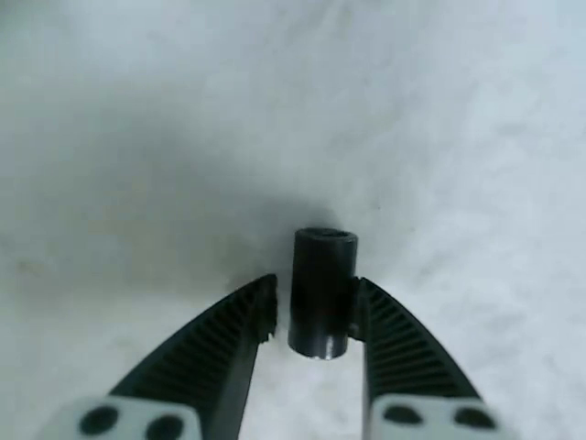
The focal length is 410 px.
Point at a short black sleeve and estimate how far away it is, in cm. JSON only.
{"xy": [322, 285], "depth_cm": 11.8}
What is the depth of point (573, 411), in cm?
17.2
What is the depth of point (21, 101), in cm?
12.5
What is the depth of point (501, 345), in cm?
16.1
